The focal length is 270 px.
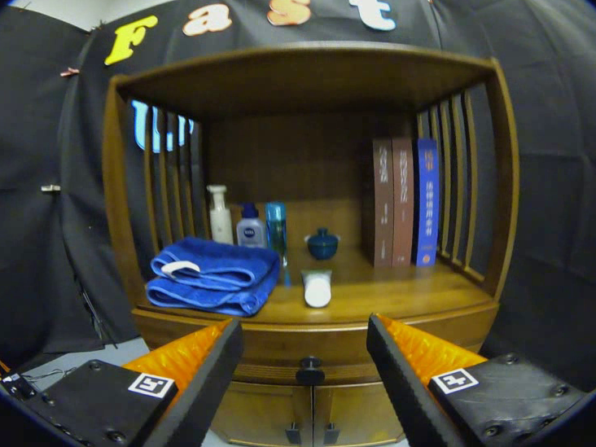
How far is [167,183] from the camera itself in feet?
1.694

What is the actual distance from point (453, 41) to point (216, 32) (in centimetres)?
126.0

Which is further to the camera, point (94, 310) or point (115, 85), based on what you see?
point (94, 310)

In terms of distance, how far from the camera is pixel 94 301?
1075 millimetres

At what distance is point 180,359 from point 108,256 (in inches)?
54.02

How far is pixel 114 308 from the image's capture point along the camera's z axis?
44.30 inches

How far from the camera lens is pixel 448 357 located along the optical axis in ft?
0.265

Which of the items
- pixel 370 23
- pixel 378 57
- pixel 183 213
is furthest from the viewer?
pixel 370 23

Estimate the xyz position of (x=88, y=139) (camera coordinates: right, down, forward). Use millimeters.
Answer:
(-1143, -499, 1040)

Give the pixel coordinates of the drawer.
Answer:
(309,351)

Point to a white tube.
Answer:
(317, 288)

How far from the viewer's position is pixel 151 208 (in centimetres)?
47.2

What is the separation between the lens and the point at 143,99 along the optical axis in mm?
404

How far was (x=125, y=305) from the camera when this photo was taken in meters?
1.141

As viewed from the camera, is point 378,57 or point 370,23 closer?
point 378,57

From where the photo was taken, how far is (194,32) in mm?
1038

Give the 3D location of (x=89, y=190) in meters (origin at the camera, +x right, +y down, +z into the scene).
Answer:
(-1.071, -0.179, 1.054)

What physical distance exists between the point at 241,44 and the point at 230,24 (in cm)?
21.0

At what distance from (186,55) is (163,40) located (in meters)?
0.282

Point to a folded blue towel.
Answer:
(213, 276)
